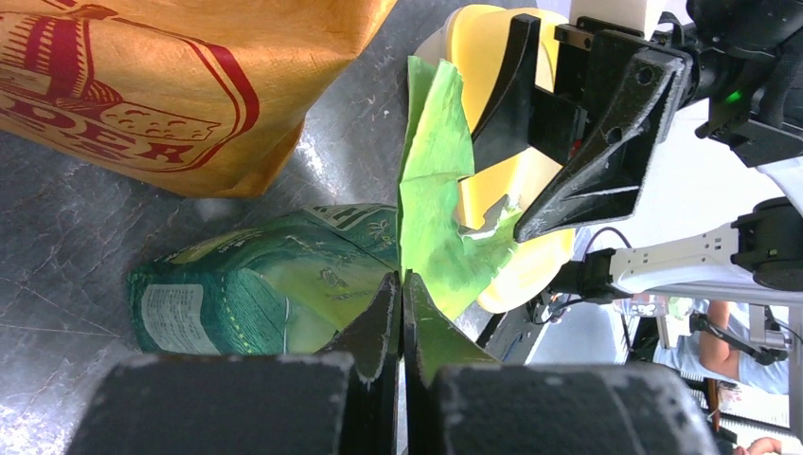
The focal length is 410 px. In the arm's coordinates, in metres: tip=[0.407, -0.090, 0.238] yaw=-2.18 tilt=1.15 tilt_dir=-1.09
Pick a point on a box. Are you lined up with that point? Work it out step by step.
Box: at (474, 43)
Where the gripper would land if lowered vertically: (186, 266)
Offset right in the image ≈ 0.233 m
Offset up in the image ≈ 0.224 m
Image right, in the arm's axes = (cos(yaw), sin(yaw)) = (cos(-2.18), sin(-2.18)) = (-0.572, -0.820)
Image up, in the arm's axes = (-sin(yaw), cos(yaw)) = (0.820, -0.572)
Move = offset right × image right + offset up × image up = 0.233 × (-0.572, -0.820) + 0.224 × (0.820, -0.572) = (0.050, -0.319) m
Goal = tip + move = (0.407, -0.090) + (0.050, -0.319) = (0.457, -0.409) m
Length of the move = √(0.050² + (-0.319)²) = 0.323 m
Lined up (within 0.02 m)? 0.323 ≥ 0.02, so no
